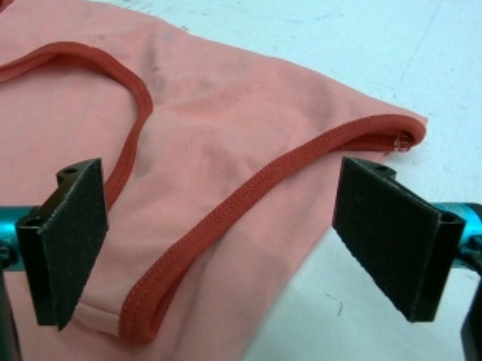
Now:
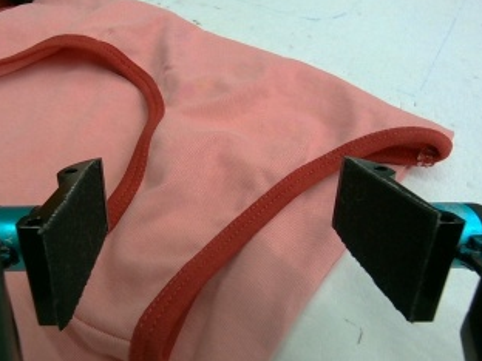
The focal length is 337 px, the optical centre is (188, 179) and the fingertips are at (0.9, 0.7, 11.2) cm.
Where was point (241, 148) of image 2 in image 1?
[226, 140]
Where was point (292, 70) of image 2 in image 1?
[275, 67]
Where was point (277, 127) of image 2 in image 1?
[260, 119]
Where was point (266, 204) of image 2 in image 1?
[249, 190]
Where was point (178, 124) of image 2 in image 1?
[165, 119]
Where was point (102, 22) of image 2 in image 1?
[94, 30]
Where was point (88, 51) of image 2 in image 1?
[81, 57]
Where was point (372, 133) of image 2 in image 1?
[350, 122]
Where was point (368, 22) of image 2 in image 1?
[350, 22]
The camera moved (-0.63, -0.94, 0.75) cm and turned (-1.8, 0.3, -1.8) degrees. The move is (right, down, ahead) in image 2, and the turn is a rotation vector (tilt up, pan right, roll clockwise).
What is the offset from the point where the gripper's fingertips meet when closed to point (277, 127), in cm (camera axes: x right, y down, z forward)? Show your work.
In image 1: (260, 119)
Lens distortion: small
Without the rotation = (260, 119) rotated by (1.8, -0.3, 1.8) degrees = (261, 110)
Parallax in y = 110 − 127 = -17 px
Pixels from centre = 110 − 179 = -69 px
Depth = (focal length × move down − pixels from centre × move ahead) ÷ parallax = (337 × (-0.94) − (-69) × 0.75) ÷ (-17) = (-316.78 − (-51.75)) ÷ (-17) = -265.03 ÷ (-17) = 15.6 cm
Right of the camera = (x − centre x) × depth ÷ focal length = (277 − 188) × 15.6 ÷ 337 = 4.1 cm
Down from the camera = (y − centre y) × depth ÷ focal length = (127 − 179) × 15.6 ÷ 337 = -2.4 cm
Offset = (right, down, depth) − fingertips = (4.1, -2.4, 15.6) − (0.9, 0.7, 11.2) = (3.2, -3.1, 4.4) cm
Would the fingertips close on that exact spot? no
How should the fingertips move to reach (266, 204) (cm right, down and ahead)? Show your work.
In image 1: (249, 190)
Lens distortion: small
Without the rotation = (249, 190) rotated by (1.8, -0.3, 1.8) degrees = (247, 181)
Parallax in y = 181 − 204 = -23 px
Pixels from centre = 181 − 179 = 2 px
Depth = (focal length × move down − pixels from centre × move ahead) ÷ parallax = (337 × (-0.94) − 2 × 0.75) ÷ (-23) = (-316.78 − 1.5) ÷ (-23) = -318.28 ÷ (-23) = 13.8 cm
Right of the camera = (x − centre x) × depth ÷ focal length = (266 − 188) × 13.8 ÷ 337 = 3.2 cm
Down from the camera = (y − centre y) × depth ÷ focal length = (204 − 179) × 13.8 ÷ 337 = 1.0 cm
Offset = (right, down, depth) − fingertips = (3.2, 1.0, 13.8) − (0.9, 0.7, 11.2) = (2.3, 0.3, 2.6) cm
Would the fingertips close on that exact spot? no
